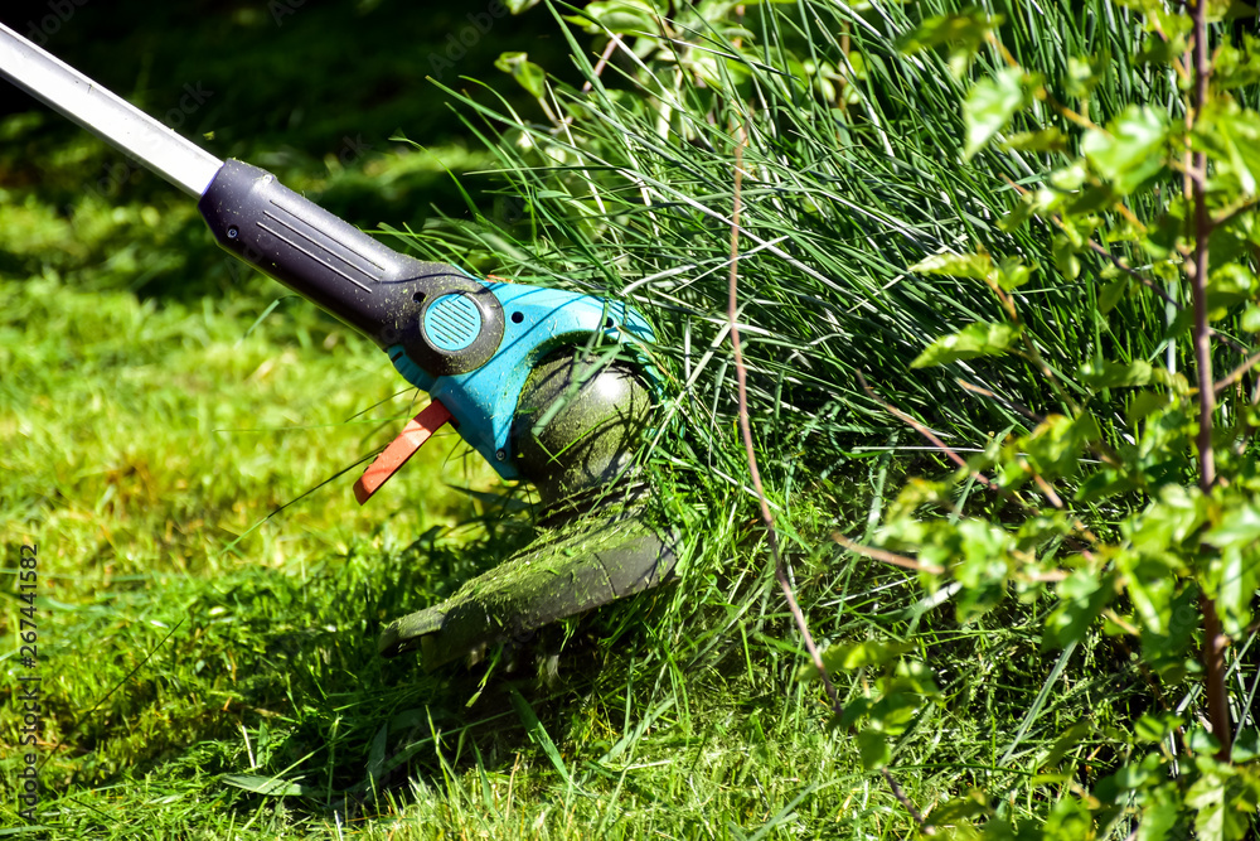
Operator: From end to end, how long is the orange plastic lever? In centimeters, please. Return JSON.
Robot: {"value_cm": 9.3}
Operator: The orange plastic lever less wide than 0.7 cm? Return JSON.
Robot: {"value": false}
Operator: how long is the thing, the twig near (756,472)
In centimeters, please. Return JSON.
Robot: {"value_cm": 44.4}
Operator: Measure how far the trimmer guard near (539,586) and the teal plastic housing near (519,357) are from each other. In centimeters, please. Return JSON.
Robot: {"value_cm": 18.7}
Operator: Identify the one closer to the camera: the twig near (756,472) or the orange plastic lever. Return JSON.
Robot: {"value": "twig"}
